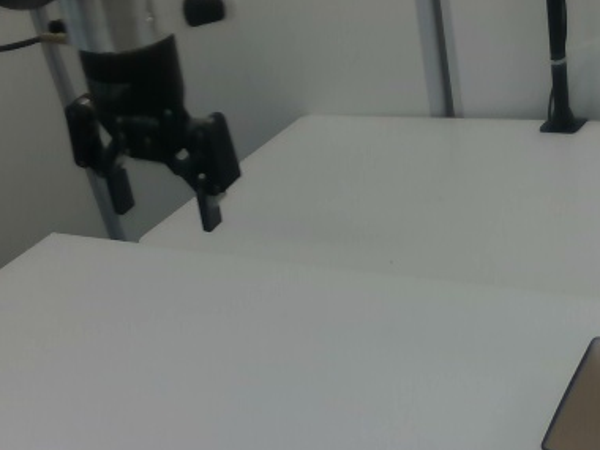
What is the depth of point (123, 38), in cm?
70.4
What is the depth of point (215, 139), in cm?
76.6
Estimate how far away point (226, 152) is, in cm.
78.1
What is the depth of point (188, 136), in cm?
78.9
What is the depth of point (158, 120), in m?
0.770
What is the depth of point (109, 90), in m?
0.737
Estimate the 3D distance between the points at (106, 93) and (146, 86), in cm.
3.2
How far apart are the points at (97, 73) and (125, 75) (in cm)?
2.4
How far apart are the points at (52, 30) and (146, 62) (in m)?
0.073
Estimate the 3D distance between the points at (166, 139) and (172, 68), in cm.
5.8
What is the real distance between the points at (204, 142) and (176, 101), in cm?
4.0
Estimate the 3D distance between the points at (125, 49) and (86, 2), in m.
0.048
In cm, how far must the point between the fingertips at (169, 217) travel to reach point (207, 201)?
5.8
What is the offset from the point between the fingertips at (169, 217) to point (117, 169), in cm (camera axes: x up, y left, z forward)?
4.1, 4.4, -0.7
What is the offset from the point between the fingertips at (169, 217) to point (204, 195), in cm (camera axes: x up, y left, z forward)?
1.3, -3.9, -5.1
